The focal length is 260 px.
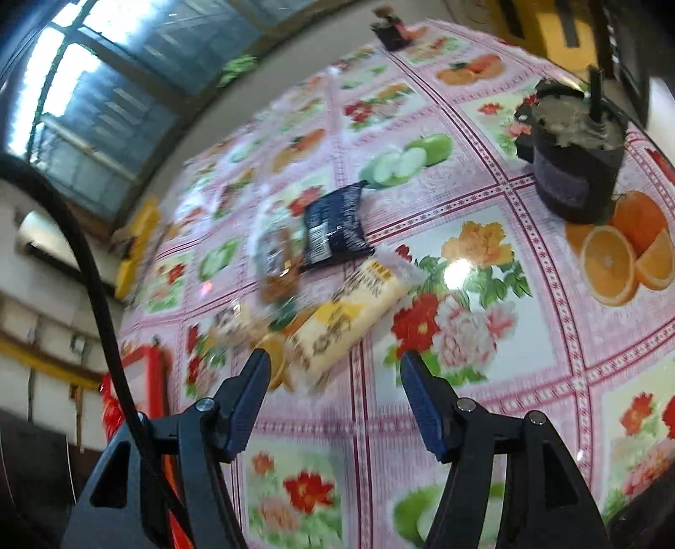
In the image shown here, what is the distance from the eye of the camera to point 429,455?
0.357ft

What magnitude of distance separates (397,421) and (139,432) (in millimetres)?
123

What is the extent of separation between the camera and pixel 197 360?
0.257 metres

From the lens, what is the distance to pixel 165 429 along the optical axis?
0.204 ft

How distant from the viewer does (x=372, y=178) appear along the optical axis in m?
0.209

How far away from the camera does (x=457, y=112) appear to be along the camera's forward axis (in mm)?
183

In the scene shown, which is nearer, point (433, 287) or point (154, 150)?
point (433, 287)

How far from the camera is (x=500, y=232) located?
13.2 cm

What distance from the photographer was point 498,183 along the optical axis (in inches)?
5.56

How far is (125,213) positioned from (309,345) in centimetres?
197.7

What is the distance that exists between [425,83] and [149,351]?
0.457m

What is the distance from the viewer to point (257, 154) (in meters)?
0.383

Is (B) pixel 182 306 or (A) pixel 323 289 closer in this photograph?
(A) pixel 323 289

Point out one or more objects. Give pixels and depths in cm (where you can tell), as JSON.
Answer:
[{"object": "dark pot", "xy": [575, 169]}, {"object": "dark blue packet", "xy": [333, 228], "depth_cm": 18.4}, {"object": "cream-yellow packet", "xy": [350, 312], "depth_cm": 14.9}]

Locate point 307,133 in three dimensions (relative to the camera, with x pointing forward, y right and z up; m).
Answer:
(0.315, -0.037, 0.212)

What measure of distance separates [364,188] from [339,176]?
4.0 centimetres

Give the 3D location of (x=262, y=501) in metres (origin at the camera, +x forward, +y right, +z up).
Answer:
(0.147, -0.057, -0.169)
